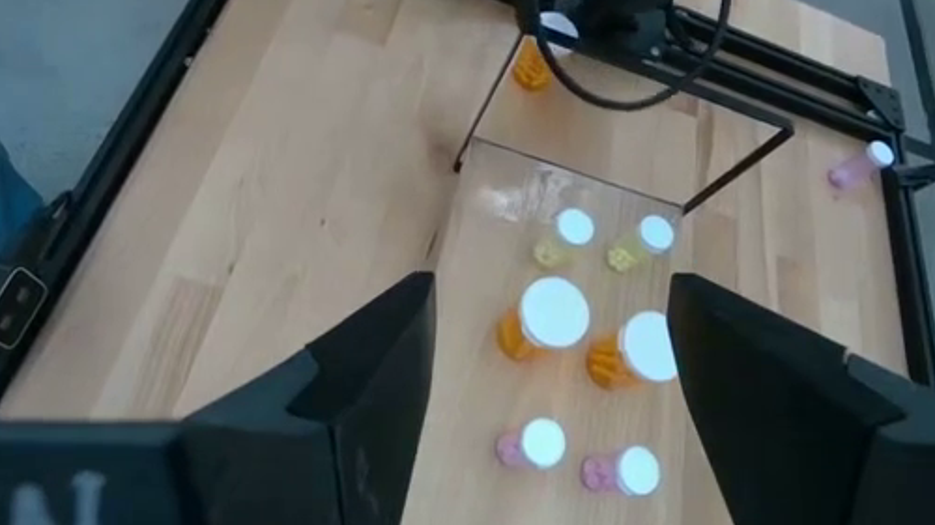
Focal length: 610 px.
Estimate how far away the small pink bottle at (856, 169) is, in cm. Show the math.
True size ≈ 6.6 cm
Edges: (832, 186), (888, 148)
Size in the image = √((888 − 832)² + (186 − 148)²) = 68 px
Distance from the camera = focal length × true size ÷ size in the image = 610 × 6.6 ÷ 68 = 59.2 cm
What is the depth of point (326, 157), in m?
0.503
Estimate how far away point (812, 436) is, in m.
0.066
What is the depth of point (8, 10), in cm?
131.9
